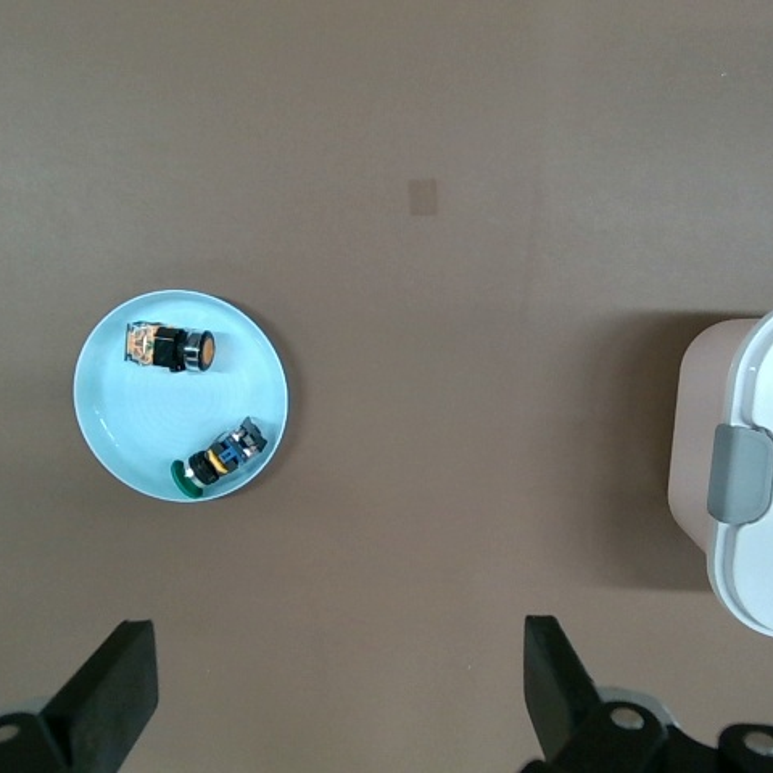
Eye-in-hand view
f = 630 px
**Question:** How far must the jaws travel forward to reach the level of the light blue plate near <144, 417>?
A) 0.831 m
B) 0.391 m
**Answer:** B

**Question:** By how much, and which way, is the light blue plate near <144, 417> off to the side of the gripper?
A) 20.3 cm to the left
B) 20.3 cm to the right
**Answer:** A

